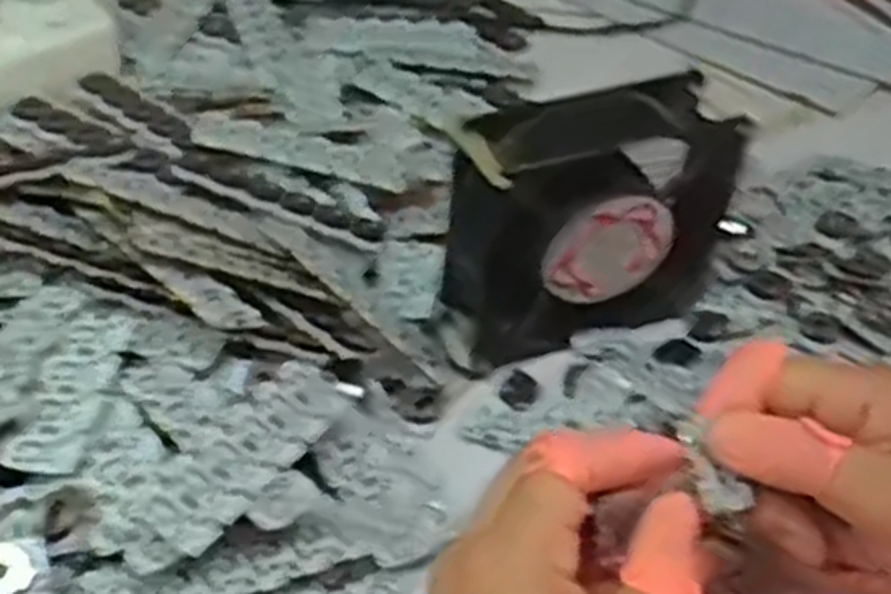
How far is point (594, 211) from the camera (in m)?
0.467
